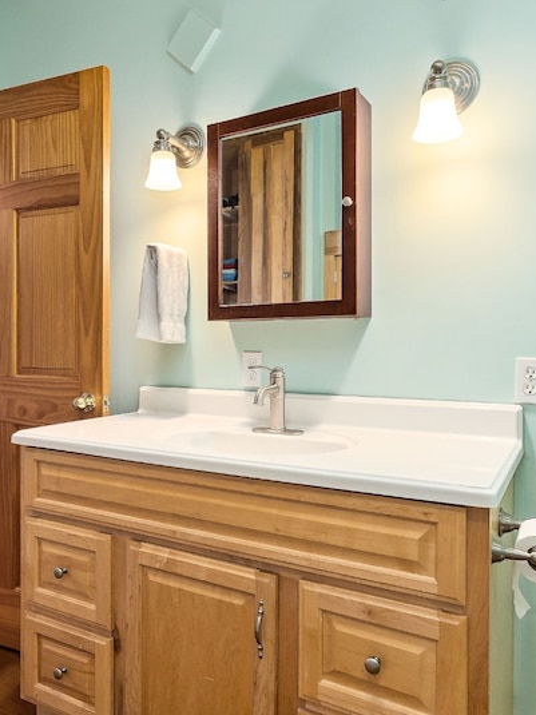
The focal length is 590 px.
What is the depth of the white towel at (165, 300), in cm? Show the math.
Edge pixels: (169, 245), (159, 344)
True size ≈ 31.8 cm
Apparent size = sqrt((169 - 159)^2 + (344 - 245)^2) = 100 px
Distance = focal length * true size / apparent size = 590 * 31.8 / 100 = 187.6 cm
